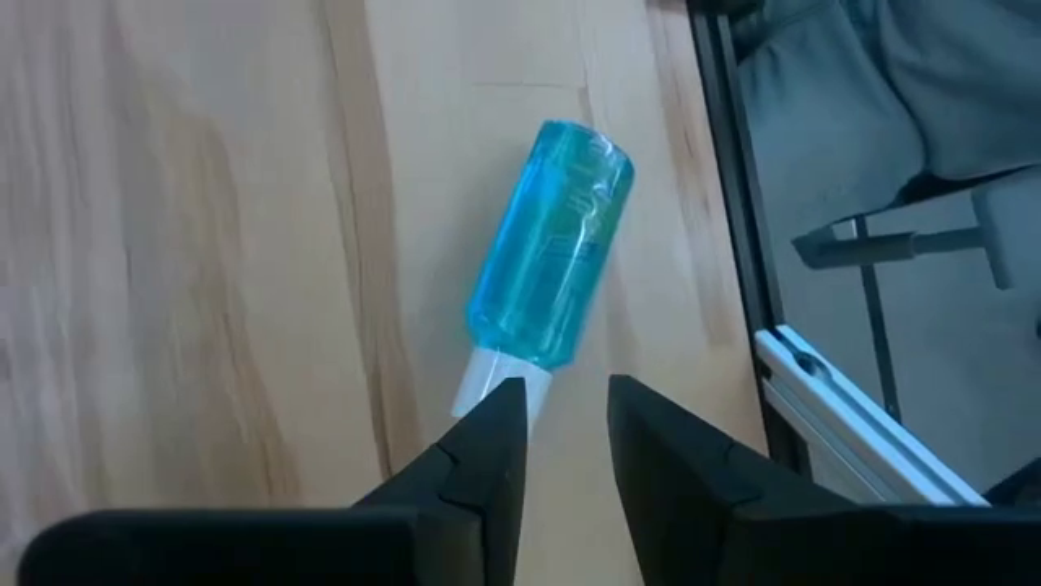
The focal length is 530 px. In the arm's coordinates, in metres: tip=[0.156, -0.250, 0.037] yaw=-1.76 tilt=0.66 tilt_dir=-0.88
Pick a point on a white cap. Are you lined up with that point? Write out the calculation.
White cap: pixel (493, 367)
Spot straight below the gripper: (489, 386)
Offset right in the image ≈ -0.005 m
Offset up in the image ≈ 0.005 m
Image right, in the arm's axes = (cos(yaw), sin(yaw)) = (cos(-1.76), sin(-1.76)) = (-0.188, -0.982)
Image up, in the arm's axes = (-sin(yaw), cos(yaw)) = (0.982, -0.188)
Move = offset right × image right + offset up × image up = -0.005 × (-0.188, -0.982) + 0.005 × (0.982, -0.188) = (0.006, 0.004) m
New position = tip + move = (0.156, -0.250) + (0.006, 0.004) = (0.162, -0.246) m
Length of the move = √(0.006² + 0.004²) = 0.007 m
Lined up (within 0.02 m)? 0.007 < 0.02, so yes
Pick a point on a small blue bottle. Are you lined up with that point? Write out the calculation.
Small blue bottle: pixel (547, 258)
Spot straight below the gripper: (489, 386)
Offset right in the image ≈ 0.008 m
Offset up in the image ≈ 0.034 m
Image right, in the arm's axes = (cos(yaw), sin(yaw)) = (cos(-1.76), sin(-1.76)) = (-0.188, -0.982)
Image up, in the arm's axes = (-sin(yaw), cos(yaw)) = (0.982, -0.188)
Move = offset right × image right + offset up × image up = 0.008 × (-0.188, -0.982) + 0.034 × (0.982, -0.188) = (0.032, -0.014) m
New position = tip + move = (0.156, -0.250) + (0.032, -0.014) = (0.188, -0.264) m
Length of the move = √(0.032² + (-0.014)²) = 0.035 m
Lined up (within 0.02 m)? 0.035 ≥ 0.02, so no
